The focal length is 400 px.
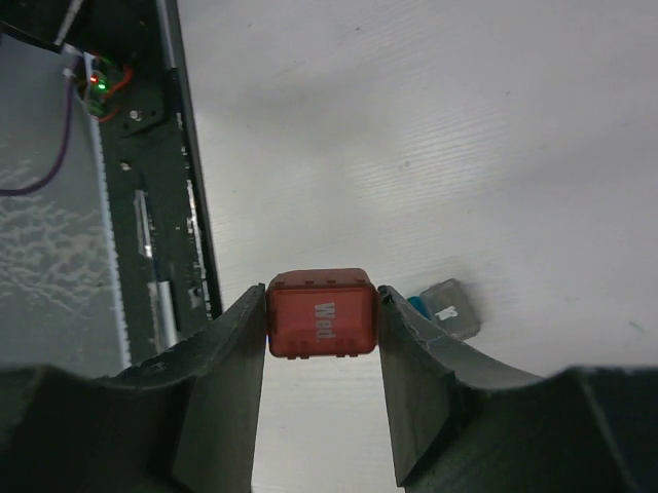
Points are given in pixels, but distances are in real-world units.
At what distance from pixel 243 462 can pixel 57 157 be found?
0.501 metres

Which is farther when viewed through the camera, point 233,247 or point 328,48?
point 233,247

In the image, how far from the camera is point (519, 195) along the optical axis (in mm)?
265

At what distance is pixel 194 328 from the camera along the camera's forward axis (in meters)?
0.381

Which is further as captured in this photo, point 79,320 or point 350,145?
point 79,320

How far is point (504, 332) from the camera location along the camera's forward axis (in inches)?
10.55

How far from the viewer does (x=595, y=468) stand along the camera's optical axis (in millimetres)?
35

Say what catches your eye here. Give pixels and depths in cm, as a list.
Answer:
- dark red container [321, 313]: 13.6 cm

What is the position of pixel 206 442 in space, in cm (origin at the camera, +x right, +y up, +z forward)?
(-2.2, -3.5, 7.1)

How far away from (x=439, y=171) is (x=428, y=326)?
0.675ft

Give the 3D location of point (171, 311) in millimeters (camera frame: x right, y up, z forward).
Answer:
(-155, -63, 392)

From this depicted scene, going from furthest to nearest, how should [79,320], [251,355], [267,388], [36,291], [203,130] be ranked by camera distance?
[36,291] > [79,320] > [203,130] > [267,388] > [251,355]

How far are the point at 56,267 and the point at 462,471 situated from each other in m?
0.529

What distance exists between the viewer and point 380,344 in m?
0.142

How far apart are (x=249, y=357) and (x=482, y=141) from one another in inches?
9.19

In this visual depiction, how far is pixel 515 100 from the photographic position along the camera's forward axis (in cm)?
26.6

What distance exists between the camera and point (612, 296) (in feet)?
0.795

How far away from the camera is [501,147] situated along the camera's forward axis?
269 millimetres
